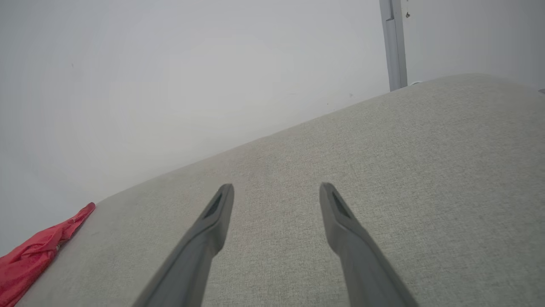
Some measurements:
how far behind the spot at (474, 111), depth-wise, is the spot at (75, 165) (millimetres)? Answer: Roughly 483 mm.
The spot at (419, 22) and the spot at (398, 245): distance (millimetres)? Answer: The distance is about 639 mm.
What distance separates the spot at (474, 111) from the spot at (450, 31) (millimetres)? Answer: That's roughly 449 mm.
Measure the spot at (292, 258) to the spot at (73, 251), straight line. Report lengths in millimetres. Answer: Somewhere around 506 mm.
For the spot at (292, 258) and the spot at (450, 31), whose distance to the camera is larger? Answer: The spot at (450, 31) is farther.
